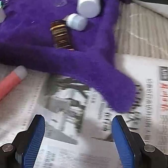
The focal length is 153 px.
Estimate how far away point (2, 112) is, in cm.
17.2
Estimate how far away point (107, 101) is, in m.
0.163
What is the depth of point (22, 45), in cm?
17.6
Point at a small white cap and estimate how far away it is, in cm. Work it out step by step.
Location: (76, 21)
Edge pixels: (66, 17), (85, 26)
Apparent span = sqrt((85 - 66)^2 + (26 - 17)^2) = 21 px
Physical span: about 3.1 cm
Depth = focal length * physical span / apparent span = 153 * 3.1 / 21 = 22.6 cm
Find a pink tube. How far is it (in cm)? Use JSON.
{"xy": [2, 89], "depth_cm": 17.8}
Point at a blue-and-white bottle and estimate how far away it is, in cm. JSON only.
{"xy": [88, 1], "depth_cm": 21.4}
